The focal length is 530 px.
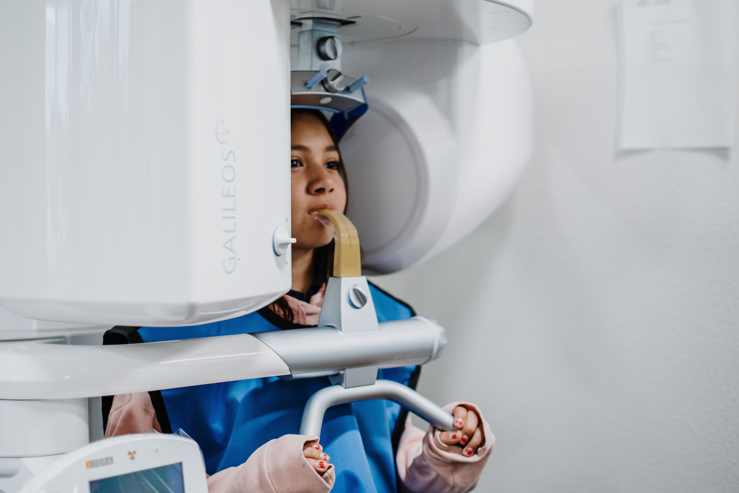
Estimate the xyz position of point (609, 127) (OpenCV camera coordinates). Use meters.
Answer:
(0.48, -0.24, 1.05)

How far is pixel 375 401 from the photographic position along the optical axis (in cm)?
95

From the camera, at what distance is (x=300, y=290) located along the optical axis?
0.96 metres

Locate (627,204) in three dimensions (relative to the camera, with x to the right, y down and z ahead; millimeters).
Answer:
(511, -84, 1042)

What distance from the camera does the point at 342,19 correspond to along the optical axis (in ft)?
2.57

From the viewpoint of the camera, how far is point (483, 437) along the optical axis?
2.86 ft

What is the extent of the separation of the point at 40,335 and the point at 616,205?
1.00 m

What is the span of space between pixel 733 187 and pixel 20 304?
3.62 feet

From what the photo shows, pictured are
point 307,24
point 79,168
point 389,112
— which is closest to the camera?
point 79,168

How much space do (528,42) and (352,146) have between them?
0.47 metres

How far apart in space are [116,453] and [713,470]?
1.00m

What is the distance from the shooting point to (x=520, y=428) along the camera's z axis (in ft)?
3.80

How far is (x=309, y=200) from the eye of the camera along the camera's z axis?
2.96 feet

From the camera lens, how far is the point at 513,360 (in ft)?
3.87

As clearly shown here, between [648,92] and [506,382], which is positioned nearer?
[648,92]

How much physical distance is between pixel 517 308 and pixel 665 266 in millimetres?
305

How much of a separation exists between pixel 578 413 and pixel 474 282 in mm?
351

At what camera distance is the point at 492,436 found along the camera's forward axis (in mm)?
884

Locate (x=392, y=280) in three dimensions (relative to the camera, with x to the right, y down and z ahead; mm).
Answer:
(61, 92, 1416)

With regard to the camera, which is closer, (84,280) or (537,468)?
(84,280)

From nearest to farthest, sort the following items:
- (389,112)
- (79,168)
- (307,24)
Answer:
(79,168) < (307,24) < (389,112)

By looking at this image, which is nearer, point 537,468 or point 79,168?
point 79,168

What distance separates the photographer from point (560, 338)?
111 centimetres
